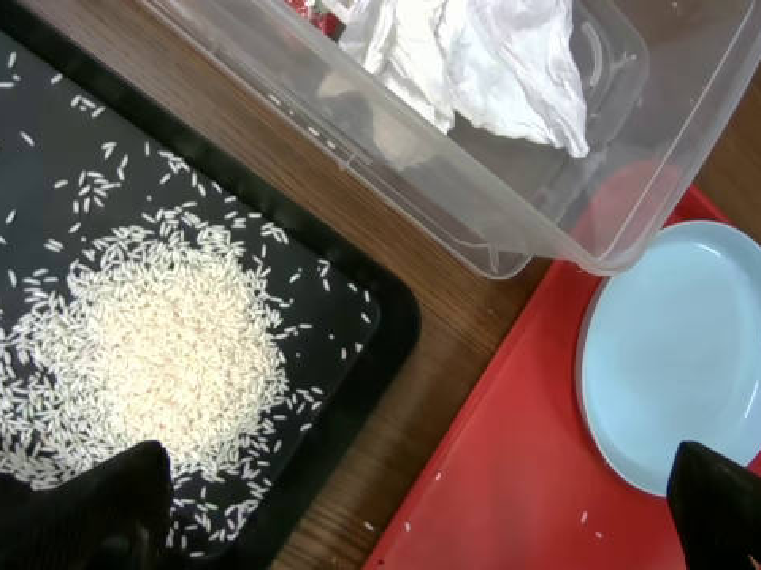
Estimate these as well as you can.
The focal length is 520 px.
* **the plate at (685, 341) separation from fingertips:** 0.322 m.
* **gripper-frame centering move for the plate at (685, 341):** 0.184 m to the right; 0.120 m down.
